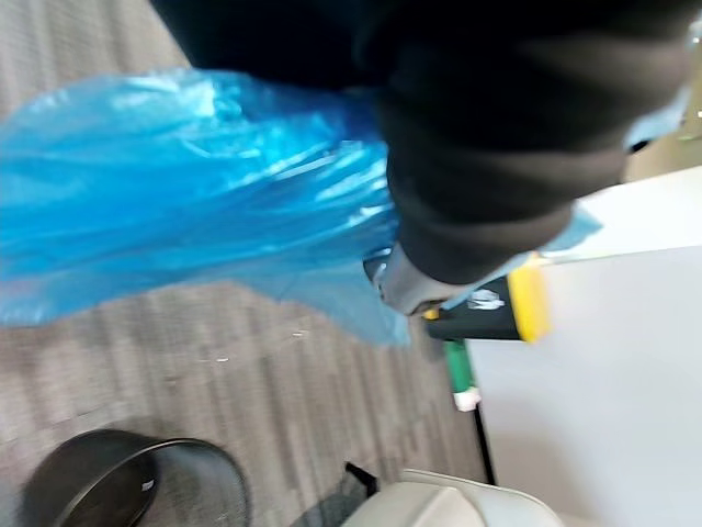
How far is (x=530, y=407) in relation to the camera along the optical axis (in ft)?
4.885

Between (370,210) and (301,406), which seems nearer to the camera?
(370,210)

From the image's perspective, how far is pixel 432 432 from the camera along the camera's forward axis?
146.3cm

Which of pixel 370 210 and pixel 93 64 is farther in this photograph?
pixel 93 64

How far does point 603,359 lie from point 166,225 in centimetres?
161.8

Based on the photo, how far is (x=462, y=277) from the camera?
0.301 feet

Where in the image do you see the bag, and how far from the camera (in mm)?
[185,186], 104 mm

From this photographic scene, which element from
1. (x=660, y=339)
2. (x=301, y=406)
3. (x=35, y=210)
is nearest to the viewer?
(x=35, y=210)

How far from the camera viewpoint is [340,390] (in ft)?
3.353

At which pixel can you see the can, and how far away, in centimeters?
(491, 312), 119.8 centimeters

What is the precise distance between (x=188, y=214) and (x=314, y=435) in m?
0.942

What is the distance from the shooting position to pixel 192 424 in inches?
27.03

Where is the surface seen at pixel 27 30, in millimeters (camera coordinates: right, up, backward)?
(-551, 401, -531)

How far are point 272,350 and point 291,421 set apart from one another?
194 millimetres

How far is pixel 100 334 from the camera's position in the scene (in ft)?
1.879

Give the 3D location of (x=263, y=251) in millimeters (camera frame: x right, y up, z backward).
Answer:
(-39, 9, -131)

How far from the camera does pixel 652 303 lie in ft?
3.984

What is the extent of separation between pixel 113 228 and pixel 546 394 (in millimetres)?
1692

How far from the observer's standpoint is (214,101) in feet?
0.307
